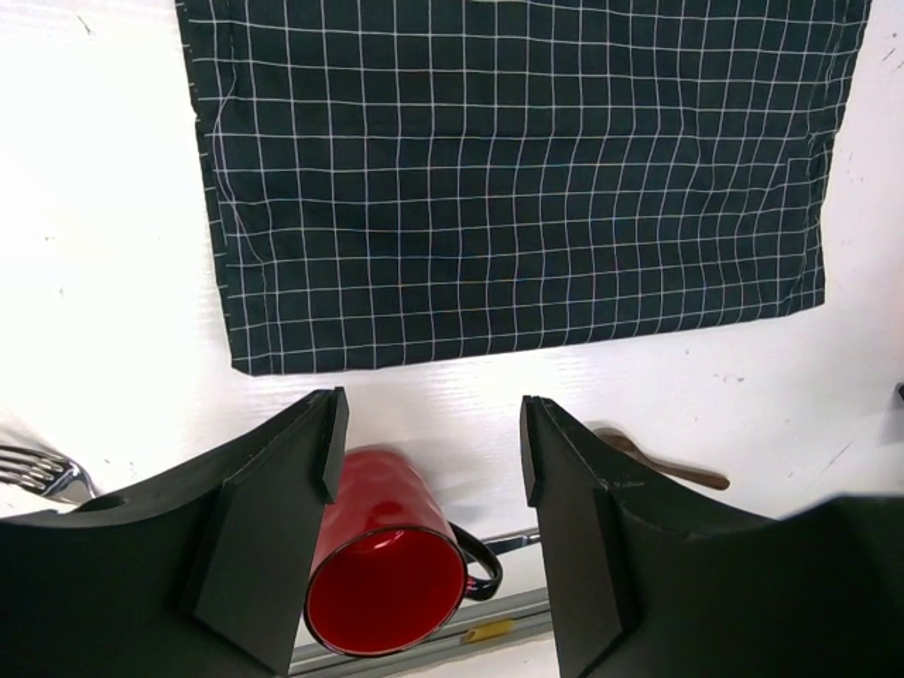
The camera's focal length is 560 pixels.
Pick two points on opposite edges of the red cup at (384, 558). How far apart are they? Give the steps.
Physical span ~ 9.0 cm
Edge pixels: (310, 627), (438, 509)
Span in pixels = sqrt((438 - 310)**2 + (627 - 509)**2) = 174 px
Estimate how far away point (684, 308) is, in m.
0.370
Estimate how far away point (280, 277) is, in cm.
29.3
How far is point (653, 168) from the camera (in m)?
0.337
